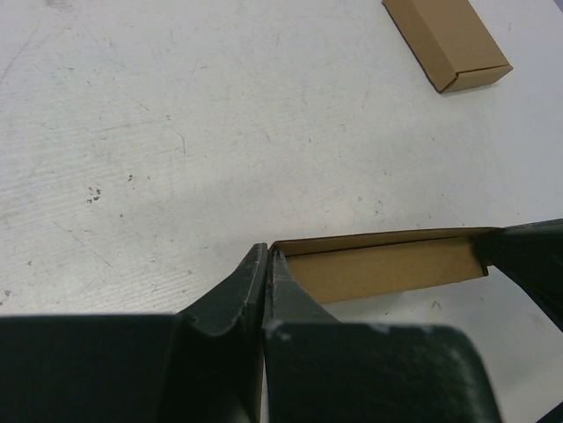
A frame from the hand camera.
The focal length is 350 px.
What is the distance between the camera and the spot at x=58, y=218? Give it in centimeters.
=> 22
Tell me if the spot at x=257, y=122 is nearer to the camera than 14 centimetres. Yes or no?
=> no
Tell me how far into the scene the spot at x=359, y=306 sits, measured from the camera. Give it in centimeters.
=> 25
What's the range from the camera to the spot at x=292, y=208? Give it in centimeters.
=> 27
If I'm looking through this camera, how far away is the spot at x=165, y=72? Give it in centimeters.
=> 28
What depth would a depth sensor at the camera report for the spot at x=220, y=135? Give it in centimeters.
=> 27
